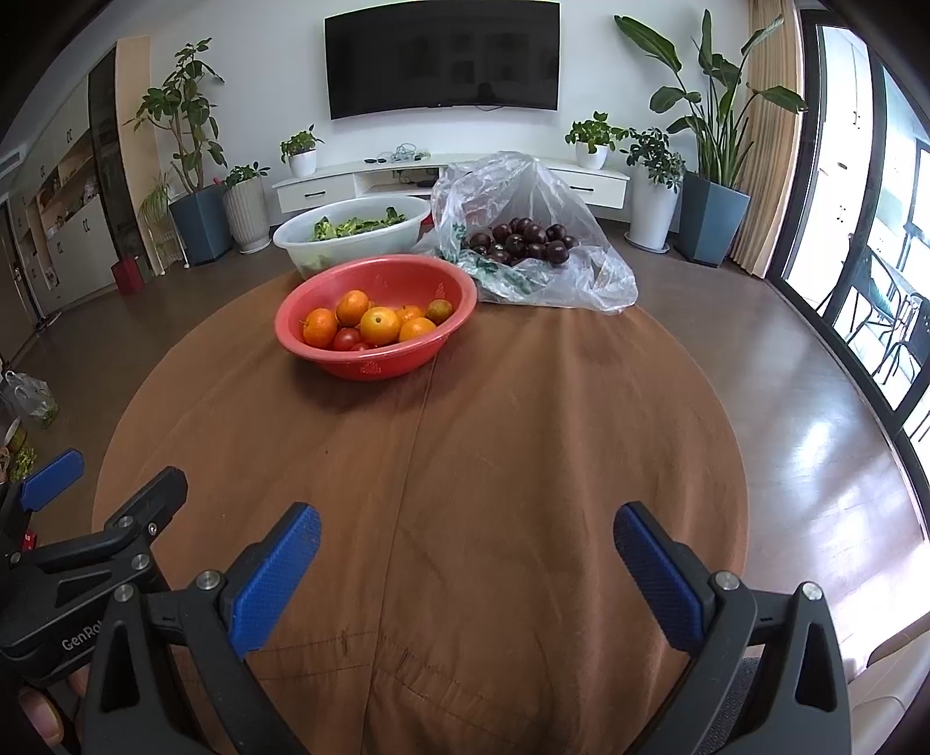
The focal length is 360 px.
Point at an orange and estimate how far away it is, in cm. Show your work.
Pixel: (379, 326)
Opposite edges: (361, 333), (399, 319)
Apparent span = √((399 − 361)² + (333 − 319)²) = 40 px
Real span ≈ 3.6 cm
Depth = focal length × real span ÷ apparent span = 360 × 3.6 ÷ 40 = 32.4 cm
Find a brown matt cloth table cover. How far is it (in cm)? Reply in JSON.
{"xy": [466, 609], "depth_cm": 18.1}
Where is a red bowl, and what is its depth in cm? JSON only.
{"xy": [395, 281], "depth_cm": 39.4}
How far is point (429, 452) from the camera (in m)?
0.263
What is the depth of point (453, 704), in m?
0.139
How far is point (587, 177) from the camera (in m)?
1.614
